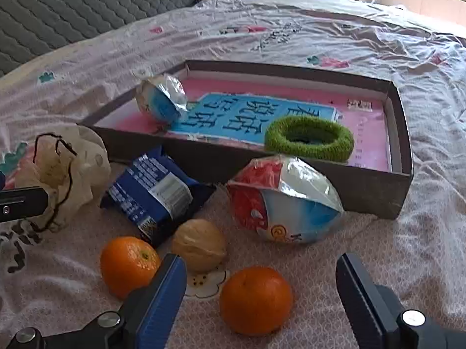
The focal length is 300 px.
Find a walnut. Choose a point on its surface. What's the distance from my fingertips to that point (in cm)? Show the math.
Where the fingertips would meet: pixel (266, 264), depth ~ 12.9 cm
Walnut: pixel (200, 244), depth ~ 17.1 cm
Forward = object depth - fingertip depth = 17.1 - 12.9 = 4.2 cm
Right of the fingertips ~ -3.8 cm
Down from the fingertips ~ 0.0 cm
Distance = sqrt(forward**2 + right**2 + down**2) = sqrt(4.2**2 + (-3.8)**2 + 0.0**2) = 5.7 cm
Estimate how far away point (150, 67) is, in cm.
45.3
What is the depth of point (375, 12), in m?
1.138
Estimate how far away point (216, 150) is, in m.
0.220
